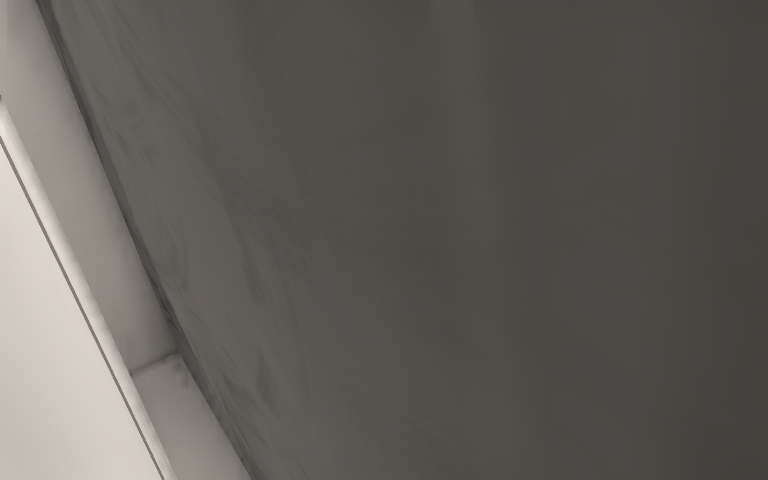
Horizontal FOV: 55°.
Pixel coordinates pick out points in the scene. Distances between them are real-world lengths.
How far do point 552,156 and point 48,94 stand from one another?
1.872 m

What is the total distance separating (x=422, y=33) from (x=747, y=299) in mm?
160

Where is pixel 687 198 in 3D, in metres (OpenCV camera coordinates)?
(0.086, -0.012, 0.206)

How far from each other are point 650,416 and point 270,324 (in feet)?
1.956

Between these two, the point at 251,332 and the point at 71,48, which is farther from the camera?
the point at 71,48

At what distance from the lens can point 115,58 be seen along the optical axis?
3.357ft

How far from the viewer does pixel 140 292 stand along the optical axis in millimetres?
2200

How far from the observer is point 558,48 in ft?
0.748

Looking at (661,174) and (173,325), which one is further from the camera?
(173,325)

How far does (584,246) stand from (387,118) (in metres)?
0.132

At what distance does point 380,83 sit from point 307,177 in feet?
0.530

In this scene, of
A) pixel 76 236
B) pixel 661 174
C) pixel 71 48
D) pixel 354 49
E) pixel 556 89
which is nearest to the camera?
pixel 661 174

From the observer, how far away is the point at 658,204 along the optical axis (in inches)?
8.55

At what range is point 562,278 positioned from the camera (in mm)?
277

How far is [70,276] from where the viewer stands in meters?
0.385

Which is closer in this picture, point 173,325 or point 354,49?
point 354,49

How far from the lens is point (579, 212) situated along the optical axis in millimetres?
252

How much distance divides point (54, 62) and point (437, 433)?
170.6 centimetres

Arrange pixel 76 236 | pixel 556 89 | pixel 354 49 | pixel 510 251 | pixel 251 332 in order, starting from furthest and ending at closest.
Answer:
pixel 76 236, pixel 251 332, pixel 354 49, pixel 510 251, pixel 556 89

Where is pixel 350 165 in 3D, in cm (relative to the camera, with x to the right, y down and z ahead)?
(-1.9, -4.3, 41.8)

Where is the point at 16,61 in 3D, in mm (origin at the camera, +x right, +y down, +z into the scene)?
(-898, -436, 1787)

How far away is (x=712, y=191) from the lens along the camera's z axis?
0.198m

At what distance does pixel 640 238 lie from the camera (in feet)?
0.755
